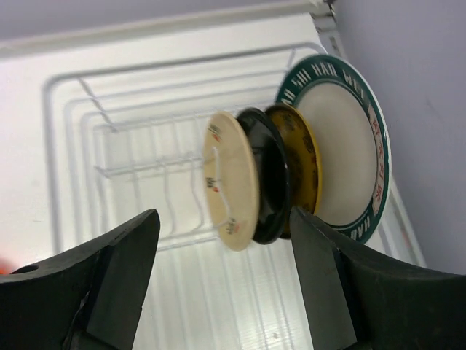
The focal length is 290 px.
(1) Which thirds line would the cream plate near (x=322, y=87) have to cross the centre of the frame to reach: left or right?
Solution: left
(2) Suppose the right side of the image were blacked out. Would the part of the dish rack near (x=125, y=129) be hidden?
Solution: no
